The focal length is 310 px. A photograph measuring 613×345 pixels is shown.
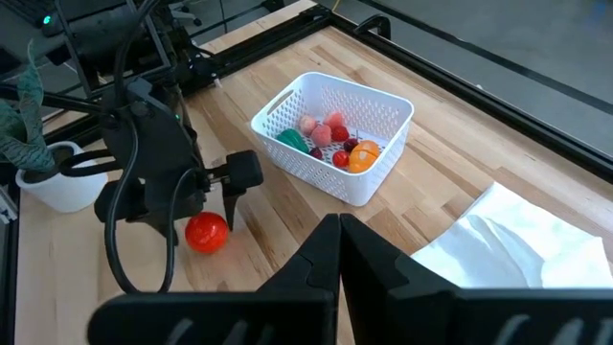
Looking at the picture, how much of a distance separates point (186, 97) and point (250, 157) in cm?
40.9

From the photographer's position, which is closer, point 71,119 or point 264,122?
point 264,122

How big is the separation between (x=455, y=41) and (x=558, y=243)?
2212 mm

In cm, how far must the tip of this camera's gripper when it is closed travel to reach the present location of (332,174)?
27.8

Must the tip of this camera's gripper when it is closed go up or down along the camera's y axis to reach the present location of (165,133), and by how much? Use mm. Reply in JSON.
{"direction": "up", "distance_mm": 53}

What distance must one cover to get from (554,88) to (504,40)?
564 millimetres

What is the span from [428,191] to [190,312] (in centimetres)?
42.9

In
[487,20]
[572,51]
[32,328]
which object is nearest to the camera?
[32,328]

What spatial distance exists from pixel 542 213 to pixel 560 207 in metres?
0.031

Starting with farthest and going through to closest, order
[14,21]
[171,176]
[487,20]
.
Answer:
[487,20] > [14,21] > [171,176]

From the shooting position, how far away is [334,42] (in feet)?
2.321

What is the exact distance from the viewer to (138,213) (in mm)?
313

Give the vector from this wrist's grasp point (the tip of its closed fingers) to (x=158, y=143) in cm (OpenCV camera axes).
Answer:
(-14.6, -4.5, 16.2)

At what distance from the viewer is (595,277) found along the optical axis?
31.2 cm

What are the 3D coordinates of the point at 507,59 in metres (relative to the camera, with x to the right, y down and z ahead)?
(1.250, -0.728, 1.983)

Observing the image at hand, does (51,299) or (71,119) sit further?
(71,119)

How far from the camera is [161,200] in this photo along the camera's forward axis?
11.88 inches

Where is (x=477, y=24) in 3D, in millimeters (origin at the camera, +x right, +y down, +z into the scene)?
(1221, -1103, 2287)

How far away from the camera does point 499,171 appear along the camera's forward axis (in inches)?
16.84

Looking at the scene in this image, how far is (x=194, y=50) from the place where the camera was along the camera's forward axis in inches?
27.14

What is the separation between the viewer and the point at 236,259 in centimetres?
40.9

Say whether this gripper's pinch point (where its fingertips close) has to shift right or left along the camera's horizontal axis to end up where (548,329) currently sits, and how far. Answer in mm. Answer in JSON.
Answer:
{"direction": "right", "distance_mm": 17}

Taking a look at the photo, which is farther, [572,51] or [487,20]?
[487,20]

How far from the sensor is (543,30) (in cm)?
211.6

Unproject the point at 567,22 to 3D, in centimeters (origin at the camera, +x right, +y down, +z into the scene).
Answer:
(175.6, -103.9, 212.6)

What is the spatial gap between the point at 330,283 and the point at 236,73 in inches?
27.54

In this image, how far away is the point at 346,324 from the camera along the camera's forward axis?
338 mm
